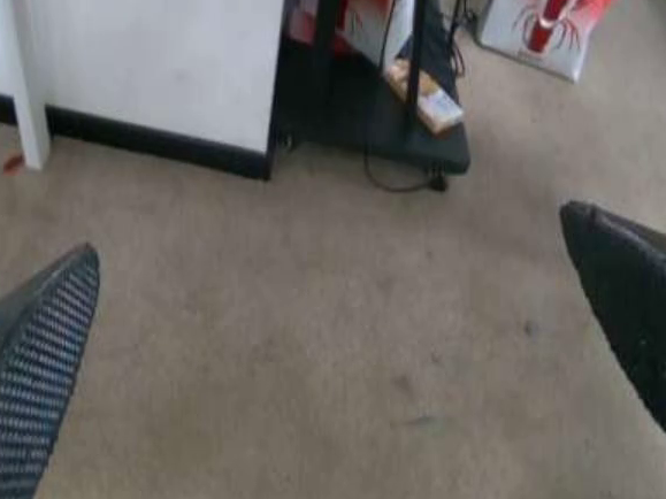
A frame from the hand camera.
### what depth is the point at [344, 357] at
I need it in cm. Leave out the unit.
90.4

### Could you estimate how far the point at [621, 253] is from the camera in cm? Leave out the unit.
10.2

### Is the camera more than 70 cm away from the point at [243, 202]? (Y/N)
Y

### Estimate the true distance between the point at [640, 29] and the point at [62, 33]. I need it in cm. Leave out the unit.
177.4

### Between the point at [640, 29] and the point at [120, 66], which is further from where the shot was taken?
point at [640, 29]

